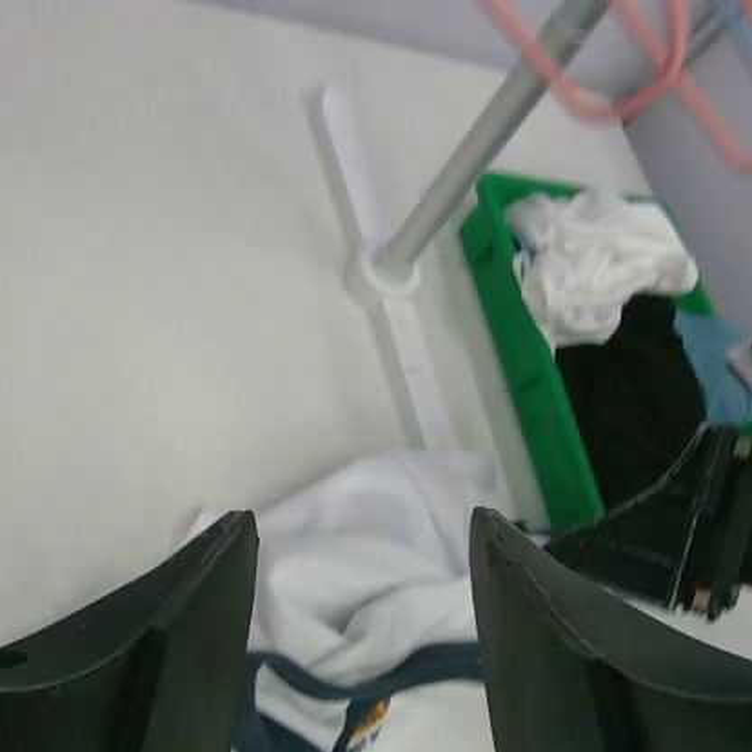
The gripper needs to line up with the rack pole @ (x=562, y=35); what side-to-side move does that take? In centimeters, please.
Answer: right: 10.4 centimeters
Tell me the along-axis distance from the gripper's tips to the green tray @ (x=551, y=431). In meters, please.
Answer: roughly 0.281 meters
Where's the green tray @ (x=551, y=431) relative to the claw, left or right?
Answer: right
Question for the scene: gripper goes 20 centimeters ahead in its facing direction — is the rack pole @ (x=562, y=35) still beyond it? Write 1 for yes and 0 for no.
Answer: 1
